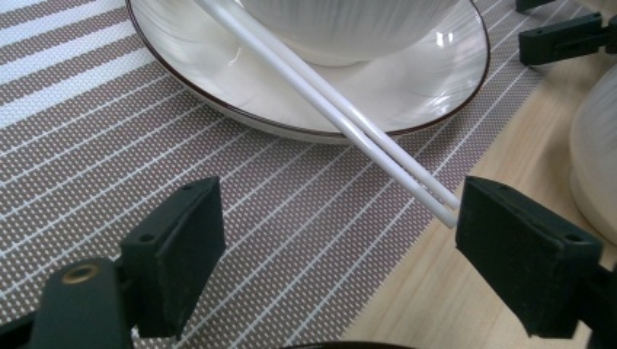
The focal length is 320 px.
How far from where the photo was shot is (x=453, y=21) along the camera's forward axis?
0.181m

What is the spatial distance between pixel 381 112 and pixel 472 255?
8.7 centimetres

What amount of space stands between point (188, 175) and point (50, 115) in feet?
0.217

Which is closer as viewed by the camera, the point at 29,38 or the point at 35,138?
the point at 35,138

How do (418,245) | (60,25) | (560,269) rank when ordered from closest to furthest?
(560,269)
(418,245)
(60,25)

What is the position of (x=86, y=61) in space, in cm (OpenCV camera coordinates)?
(-10.8, -5.5, 15.2)

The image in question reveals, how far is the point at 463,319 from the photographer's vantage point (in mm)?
124

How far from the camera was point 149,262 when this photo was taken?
0.062 metres

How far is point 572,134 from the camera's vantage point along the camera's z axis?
0.488 ft

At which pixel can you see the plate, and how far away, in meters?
(437, 80), 0.168 meters

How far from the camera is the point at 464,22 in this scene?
176mm

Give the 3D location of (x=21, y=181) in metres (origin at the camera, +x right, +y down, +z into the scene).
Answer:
(-0.110, 0.003, 0.120)

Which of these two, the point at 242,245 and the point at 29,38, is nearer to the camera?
the point at 242,245

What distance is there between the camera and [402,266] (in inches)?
5.12

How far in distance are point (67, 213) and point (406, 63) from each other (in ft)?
0.581

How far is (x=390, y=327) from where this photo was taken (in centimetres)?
11.7

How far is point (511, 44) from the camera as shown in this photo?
0.743 feet

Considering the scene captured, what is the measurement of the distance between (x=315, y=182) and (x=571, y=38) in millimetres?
188
